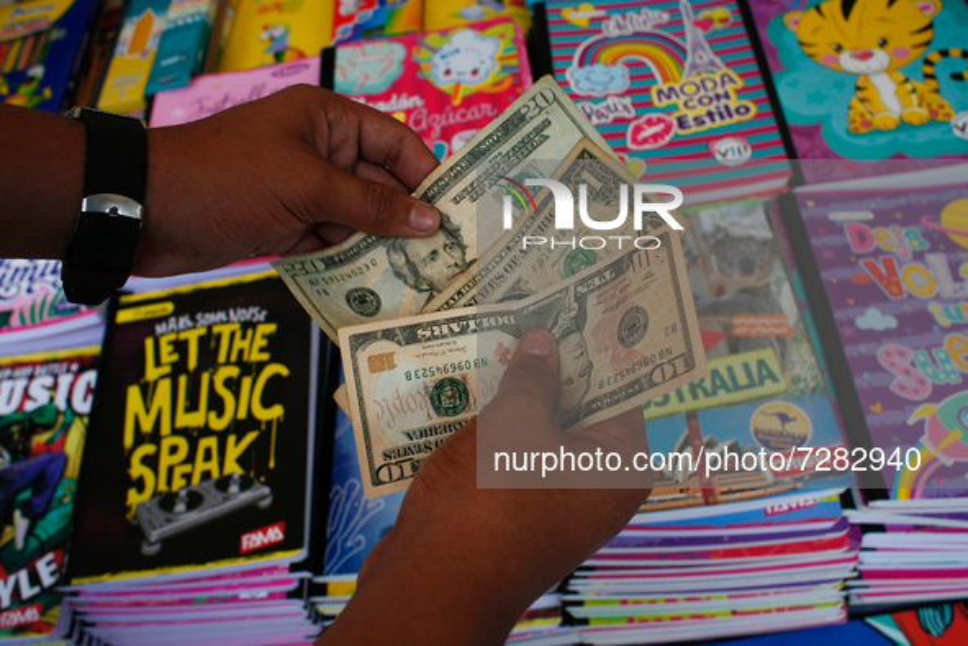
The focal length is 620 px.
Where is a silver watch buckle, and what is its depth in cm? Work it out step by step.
Position in the image: (112, 205)
Opposite edges: (81, 200), (141, 210)
Apparent size = √((141 − 81)² + (210 − 200)²) = 61 px
True size ≈ 2.3 cm
Distance = focal length × true size / apparent size = 620 × 2.3 / 61 = 23.4 cm
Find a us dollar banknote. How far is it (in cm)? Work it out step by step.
Position in the image: (477, 346)
Opposite edges: (349, 412), (693, 307)
Apparent size = √((693 − 349)² + (412 − 307)²) = 360 px
True size ≈ 15.9 cm
Distance = focal length × true size / apparent size = 620 × 15.9 / 360 = 27.4 cm
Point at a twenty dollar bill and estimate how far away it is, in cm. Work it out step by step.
Position in the image: (457, 240)
Opposite edges: (316, 318), (572, 105)
Apparent size = √((572 − 316)² + (318 − 105)²) = 333 px
True size ≈ 15.5 cm
Distance = focal length × true size / apparent size = 620 × 15.5 / 333 = 28.9 cm
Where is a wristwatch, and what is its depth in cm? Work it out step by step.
Position in the image: (107, 207)
Opposite edges: (92, 304), (120, 115)
Apparent size = √((120 − 92)² + (304 − 115)²) = 191 px
True size ≈ 7.2 cm
Distance = focal length × true size / apparent size = 620 × 7.2 / 191 = 23.4 cm
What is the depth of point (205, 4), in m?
0.424
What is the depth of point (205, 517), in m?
0.290
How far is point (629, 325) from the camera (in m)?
0.270
